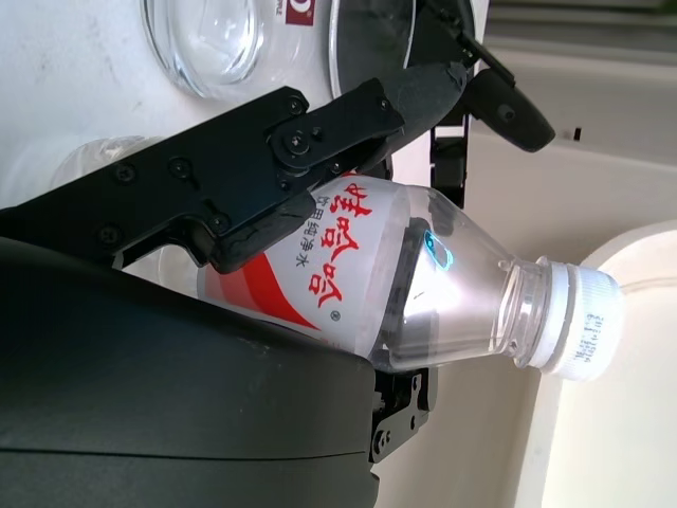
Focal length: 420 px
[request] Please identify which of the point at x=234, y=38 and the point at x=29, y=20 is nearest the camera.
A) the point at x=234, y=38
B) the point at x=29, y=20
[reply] B
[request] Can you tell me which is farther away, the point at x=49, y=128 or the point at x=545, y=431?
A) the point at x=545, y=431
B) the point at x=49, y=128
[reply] A
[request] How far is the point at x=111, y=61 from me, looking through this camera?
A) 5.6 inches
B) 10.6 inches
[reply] A
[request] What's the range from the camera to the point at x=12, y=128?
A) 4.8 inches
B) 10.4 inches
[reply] A
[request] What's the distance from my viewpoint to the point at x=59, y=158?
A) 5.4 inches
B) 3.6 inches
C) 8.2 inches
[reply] A
